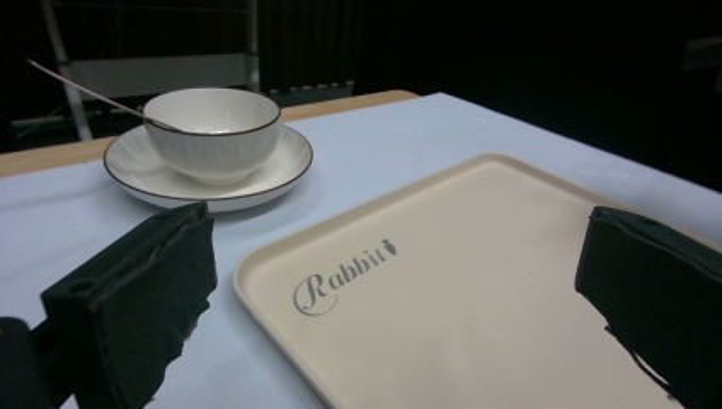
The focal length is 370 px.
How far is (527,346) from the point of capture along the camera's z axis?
235 millimetres

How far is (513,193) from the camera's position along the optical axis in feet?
1.343

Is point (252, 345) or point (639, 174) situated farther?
point (639, 174)

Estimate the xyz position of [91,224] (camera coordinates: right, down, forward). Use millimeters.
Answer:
(-209, 15, 284)

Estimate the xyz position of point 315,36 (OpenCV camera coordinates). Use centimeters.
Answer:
(-30.5, -113.4, 248.5)

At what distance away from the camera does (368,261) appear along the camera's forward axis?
28.4 cm

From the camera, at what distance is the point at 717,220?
1.369 feet

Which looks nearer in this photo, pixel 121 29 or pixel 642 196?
pixel 642 196

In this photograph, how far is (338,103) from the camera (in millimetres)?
665

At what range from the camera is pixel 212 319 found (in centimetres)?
22.4

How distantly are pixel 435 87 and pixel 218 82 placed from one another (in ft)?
3.323

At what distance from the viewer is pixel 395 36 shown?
1.520 m

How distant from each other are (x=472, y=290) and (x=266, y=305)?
0.147m

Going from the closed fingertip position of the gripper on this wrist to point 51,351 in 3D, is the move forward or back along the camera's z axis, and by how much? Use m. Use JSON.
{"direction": "back", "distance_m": 0.058}

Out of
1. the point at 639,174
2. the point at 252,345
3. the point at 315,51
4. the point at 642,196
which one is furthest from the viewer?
the point at 315,51

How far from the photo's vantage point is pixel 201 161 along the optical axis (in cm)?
29.1

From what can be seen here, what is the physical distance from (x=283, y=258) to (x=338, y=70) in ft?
8.849

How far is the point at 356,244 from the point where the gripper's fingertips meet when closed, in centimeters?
18.8

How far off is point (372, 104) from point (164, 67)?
128.3cm

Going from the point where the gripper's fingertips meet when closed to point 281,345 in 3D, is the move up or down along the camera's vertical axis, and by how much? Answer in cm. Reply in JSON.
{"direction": "down", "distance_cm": 7.0}

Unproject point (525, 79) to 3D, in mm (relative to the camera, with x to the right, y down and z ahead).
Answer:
(490, -375, 1097)

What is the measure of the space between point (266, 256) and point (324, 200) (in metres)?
0.101

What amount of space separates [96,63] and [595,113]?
168.4cm

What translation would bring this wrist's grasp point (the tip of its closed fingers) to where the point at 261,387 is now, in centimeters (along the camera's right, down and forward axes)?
(-6.2, 8.8, 7.9)

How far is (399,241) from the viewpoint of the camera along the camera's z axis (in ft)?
1.023

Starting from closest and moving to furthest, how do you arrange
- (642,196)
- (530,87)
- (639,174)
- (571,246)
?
(571,246)
(642,196)
(639,174)
(530,87)
